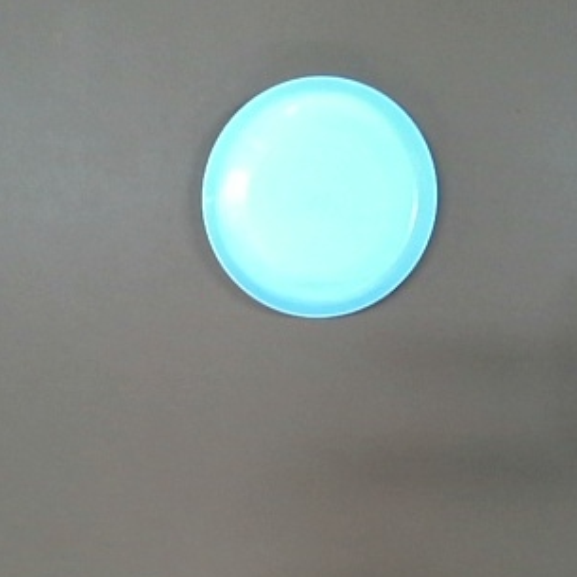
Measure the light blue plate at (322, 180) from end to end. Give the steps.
True size ≈ 18.6 cm
Edge pixels: (319, 76), (319, 316)
Size in the image = 316 - 76 = 240 px
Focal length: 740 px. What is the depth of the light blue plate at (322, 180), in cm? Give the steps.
Depth = focal length · true size / size in the image = 740 · 18.6 / 240 = 57.4 cm
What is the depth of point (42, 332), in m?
0.628
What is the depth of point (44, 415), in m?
0.643
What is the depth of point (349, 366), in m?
0.624
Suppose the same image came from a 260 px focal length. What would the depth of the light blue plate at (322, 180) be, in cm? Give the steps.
Depth = focal length · true size / size in the image = 260 · 18.6 / 240 = 20.1 cm
